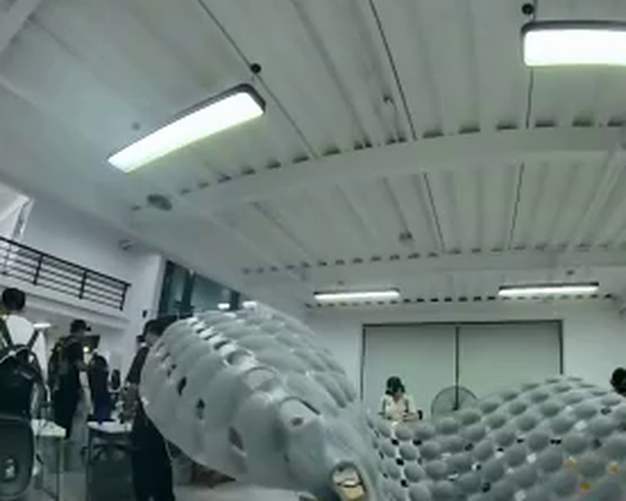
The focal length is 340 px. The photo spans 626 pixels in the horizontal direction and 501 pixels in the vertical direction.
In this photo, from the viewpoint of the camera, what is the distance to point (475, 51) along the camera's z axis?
160.1 cm

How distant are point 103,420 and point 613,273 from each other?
244.64 inches

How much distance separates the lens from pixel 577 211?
2.65 m

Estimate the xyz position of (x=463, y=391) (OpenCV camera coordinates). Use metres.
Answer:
(1.998, 1.808, 3.957)

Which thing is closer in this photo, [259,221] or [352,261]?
[259,221]

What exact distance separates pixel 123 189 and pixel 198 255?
1284 mm

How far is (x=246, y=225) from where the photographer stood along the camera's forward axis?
3689 mm

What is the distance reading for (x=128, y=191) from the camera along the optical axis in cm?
317.1

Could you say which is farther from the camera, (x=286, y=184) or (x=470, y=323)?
(x=470, y=323)

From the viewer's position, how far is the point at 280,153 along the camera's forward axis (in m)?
2.59

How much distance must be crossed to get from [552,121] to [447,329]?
3181mm

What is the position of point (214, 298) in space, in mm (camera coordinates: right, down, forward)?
(-1522, 690, 5238)

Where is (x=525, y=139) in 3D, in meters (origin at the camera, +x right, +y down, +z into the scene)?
(1.265, -0.756, 1.918)

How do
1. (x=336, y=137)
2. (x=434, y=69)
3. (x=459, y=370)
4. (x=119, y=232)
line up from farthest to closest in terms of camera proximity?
1. (x=459, y=370)
2. (x=119, y=232)
3. (x=336, y=137)
4. (x=434, y=69)

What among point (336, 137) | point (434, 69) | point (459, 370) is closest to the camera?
point (434, 69)

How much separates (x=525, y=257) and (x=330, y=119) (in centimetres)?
272.2

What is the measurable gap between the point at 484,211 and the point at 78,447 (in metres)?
4.50

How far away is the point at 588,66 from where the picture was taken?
1.46 meters

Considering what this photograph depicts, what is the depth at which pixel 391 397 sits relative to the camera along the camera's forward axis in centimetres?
361.4

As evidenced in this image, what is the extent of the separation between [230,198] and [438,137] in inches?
64.20

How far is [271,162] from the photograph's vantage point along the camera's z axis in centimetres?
270.8

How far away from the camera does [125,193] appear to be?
3.21 meters
